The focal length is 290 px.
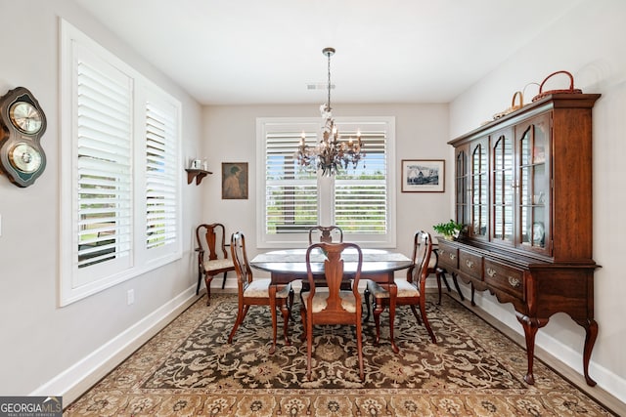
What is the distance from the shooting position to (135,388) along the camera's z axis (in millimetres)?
2055

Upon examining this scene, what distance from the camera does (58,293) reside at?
2004 mm

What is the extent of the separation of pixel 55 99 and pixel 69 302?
1403 mm

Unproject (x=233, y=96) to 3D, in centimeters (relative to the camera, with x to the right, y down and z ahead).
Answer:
(-111, -156, 409)

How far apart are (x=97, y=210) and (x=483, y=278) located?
325 cm

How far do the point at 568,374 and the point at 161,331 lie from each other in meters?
3.49

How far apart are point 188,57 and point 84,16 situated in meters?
0.90

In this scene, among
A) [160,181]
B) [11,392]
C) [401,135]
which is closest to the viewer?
[11,392]

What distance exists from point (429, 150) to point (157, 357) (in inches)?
165

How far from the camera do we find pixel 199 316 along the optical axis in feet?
10.9

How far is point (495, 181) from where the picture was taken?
9.05 feet

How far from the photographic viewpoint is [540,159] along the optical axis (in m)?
2.21

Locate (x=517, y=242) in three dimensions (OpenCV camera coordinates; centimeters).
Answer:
(168, 28, 242)

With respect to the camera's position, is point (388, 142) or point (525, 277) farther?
point (388, 142)

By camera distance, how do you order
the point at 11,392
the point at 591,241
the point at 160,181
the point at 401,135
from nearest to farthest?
the point at 11,392 < the point at 591,241 < the point at 160,181 < the point at 401,135

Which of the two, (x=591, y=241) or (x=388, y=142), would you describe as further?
(x=388, y=142)

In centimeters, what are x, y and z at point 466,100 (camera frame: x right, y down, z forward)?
(204, -145, 393)

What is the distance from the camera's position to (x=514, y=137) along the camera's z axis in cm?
247

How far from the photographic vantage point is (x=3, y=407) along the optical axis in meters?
1.68

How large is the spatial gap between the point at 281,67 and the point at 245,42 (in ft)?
1.92

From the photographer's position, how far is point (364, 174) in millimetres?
4438

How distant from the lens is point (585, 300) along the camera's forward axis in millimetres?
2031
